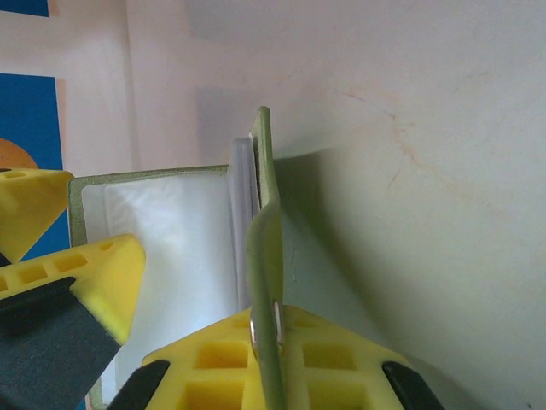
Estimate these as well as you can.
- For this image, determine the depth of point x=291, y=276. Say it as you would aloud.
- one hundred thirty-five millimetres
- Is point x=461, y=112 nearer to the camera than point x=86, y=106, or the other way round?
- point x=461, y=112
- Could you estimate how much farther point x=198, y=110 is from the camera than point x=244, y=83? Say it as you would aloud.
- seventy-five millimetres
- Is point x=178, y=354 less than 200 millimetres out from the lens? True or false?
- true
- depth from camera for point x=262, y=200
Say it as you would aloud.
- ninety-six millimetres
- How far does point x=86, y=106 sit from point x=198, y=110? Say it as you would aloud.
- four hundred eighty-seven millimetres
